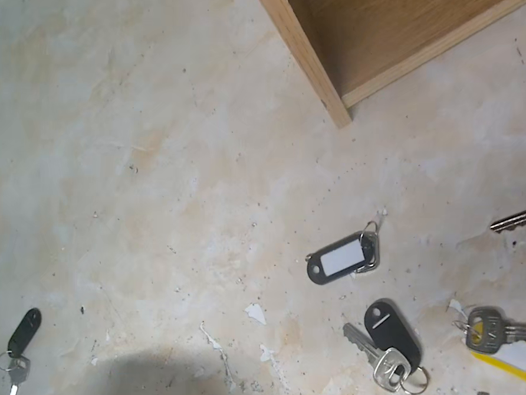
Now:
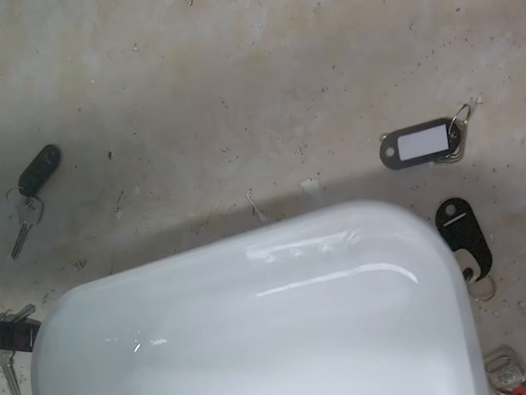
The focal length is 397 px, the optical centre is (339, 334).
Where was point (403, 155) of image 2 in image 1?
[327, 271]
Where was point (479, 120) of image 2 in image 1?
[387, 229]
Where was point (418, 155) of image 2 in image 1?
[340, 269]
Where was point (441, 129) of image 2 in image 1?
[356, 242]
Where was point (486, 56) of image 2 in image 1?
[383, 175]
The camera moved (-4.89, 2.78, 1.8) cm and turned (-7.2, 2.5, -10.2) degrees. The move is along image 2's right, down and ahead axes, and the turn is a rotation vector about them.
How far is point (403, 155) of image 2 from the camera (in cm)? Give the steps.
Match in image 1: (327, 271)
Lens distortion: small, but non-square pixels can throw off triangulation
Depth by eye ≈ 24.6 cm
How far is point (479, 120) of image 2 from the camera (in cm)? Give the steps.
Match in image 1: (387, 229)
Lens distortion: small, but non-square pixels can throw off triangulation
Depth by eye ≈ 23.7 cm
